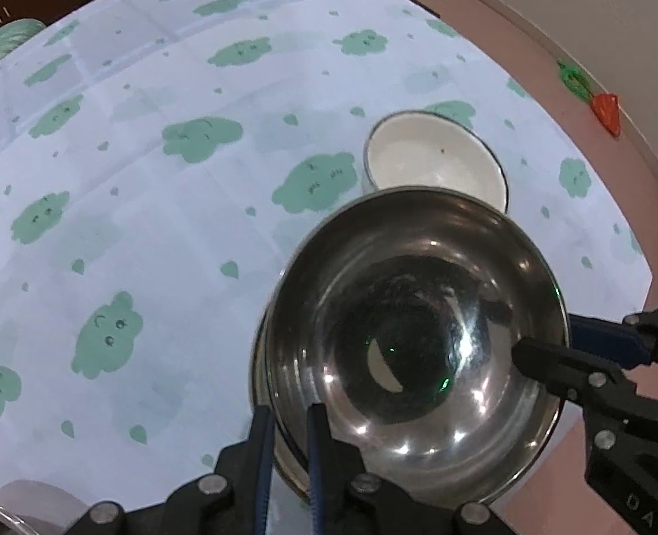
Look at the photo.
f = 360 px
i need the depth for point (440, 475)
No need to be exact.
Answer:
about 12 cm
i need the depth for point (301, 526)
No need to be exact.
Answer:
about 17 cm
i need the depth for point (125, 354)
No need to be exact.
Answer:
about 20 cm
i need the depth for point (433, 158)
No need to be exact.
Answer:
about 28 cm
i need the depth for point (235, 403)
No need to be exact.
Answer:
about 20 cm
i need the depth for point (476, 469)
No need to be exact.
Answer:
about 12 cm
